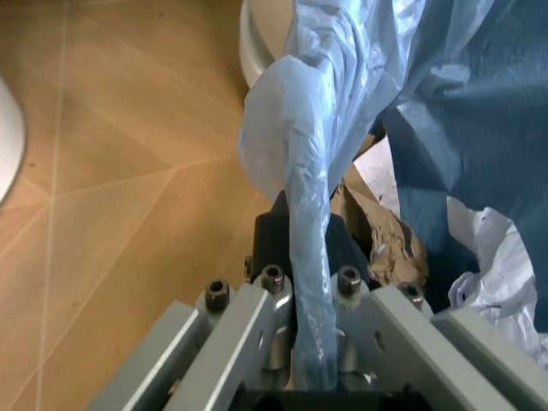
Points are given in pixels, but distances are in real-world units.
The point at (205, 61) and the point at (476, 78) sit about 54.3 centimetres from each other.
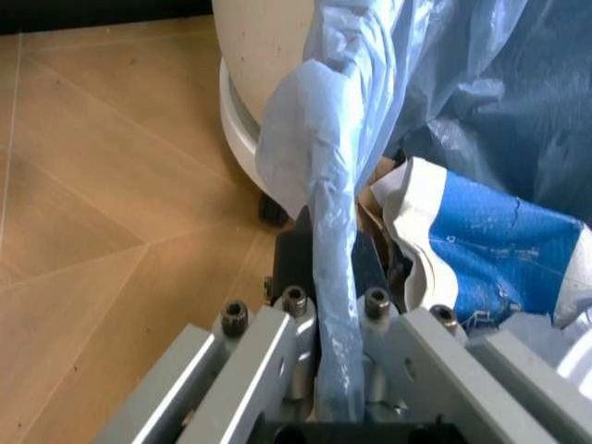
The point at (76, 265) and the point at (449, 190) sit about 49.0 centimetres from each other.
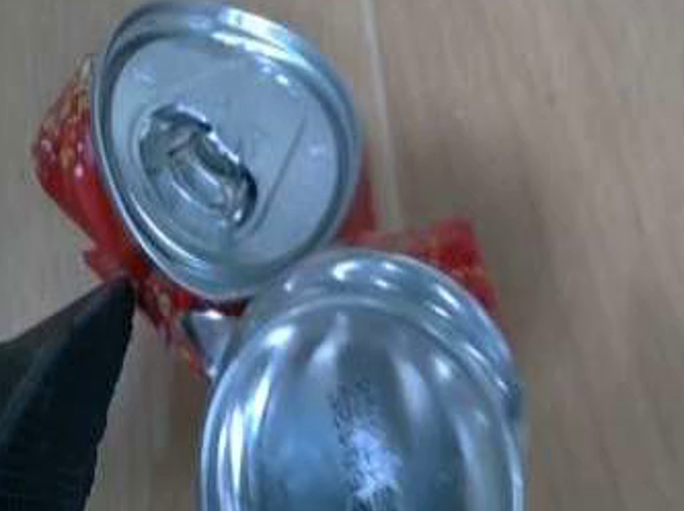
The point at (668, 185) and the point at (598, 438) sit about 5.8 centimetres from each other.
